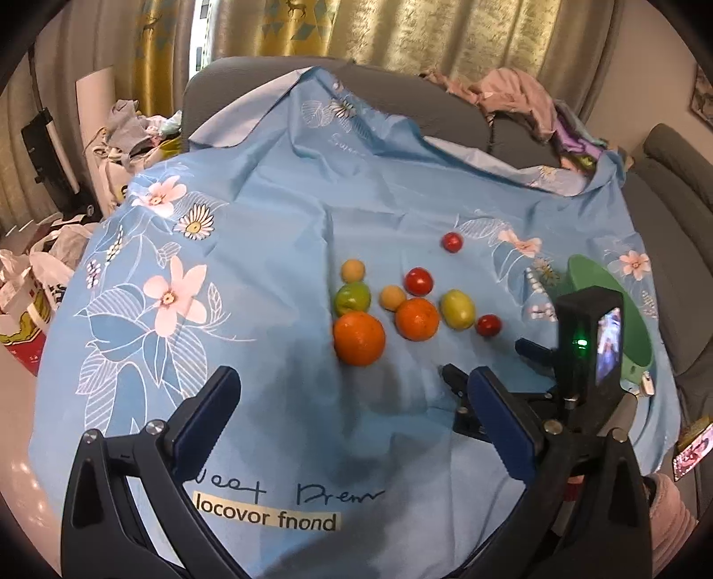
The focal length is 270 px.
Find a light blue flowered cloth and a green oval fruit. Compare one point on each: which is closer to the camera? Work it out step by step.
Light blue flowered cloth: at (340, 471), depth ≈ 15.5 cm
Green oval fruit: at (352, 296), depth ≈ 24.4 cm
Depths: 15.5 < 24.4
Closer to the camera: light blue flowered cloth
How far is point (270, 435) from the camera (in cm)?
17.1
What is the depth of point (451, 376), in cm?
21.7
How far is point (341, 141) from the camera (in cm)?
52.3
